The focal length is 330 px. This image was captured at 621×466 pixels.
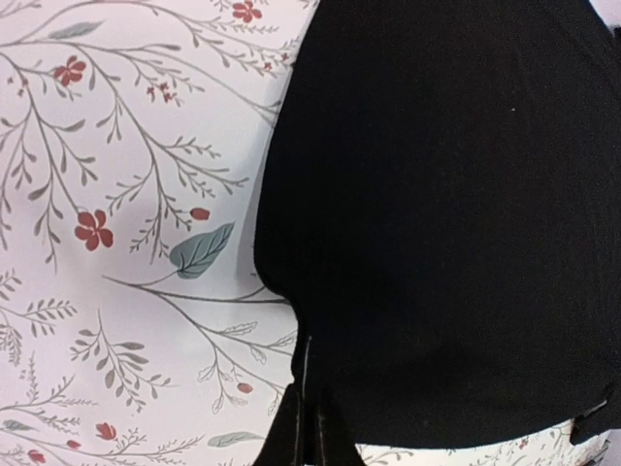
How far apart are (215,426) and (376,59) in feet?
0.691

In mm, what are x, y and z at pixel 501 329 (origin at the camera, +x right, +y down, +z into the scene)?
(135, 70, 197)

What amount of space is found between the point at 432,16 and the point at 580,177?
0.200 meters

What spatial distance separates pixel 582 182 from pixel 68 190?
37.7cm

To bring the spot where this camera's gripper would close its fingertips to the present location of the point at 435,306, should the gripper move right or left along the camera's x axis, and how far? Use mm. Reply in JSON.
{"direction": "right", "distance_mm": 72}

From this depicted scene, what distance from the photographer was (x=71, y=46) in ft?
0.370

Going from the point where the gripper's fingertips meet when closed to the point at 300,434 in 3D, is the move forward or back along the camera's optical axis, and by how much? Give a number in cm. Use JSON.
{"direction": "back", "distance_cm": 2.7}

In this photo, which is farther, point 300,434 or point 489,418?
point 489,418

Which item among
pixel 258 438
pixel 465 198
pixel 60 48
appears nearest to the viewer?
pixel 60 48

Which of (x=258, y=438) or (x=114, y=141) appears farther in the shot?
(x=258, y=438)

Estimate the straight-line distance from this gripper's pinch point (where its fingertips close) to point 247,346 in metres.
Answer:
0.063

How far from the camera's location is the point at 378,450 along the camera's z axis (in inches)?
7.08

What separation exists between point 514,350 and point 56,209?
30.0 centimetres

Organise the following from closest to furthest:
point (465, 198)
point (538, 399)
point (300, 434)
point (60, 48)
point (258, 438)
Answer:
point (300, 434) → point (60, 48) → point (258, 438) → point (465, 198) → point (538, 399)

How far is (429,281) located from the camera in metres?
0.172

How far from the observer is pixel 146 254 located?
0.132m

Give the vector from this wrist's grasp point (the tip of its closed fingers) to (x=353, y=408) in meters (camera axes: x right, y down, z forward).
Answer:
(0.024, 0.045, 0.066)

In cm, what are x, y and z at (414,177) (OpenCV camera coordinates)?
(5.7, -2.7, 16.7)

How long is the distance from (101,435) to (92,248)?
0.329 ft

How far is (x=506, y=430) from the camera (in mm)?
226

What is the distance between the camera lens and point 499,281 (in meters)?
0.191

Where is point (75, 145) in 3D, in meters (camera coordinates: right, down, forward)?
(-0.103, -0.037, 0.119)

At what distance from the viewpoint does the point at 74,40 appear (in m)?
0.113

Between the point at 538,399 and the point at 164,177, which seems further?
the point at 538,399

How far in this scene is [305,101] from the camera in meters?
0.149

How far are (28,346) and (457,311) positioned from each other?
0.234 metres

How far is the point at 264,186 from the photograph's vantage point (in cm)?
14.7
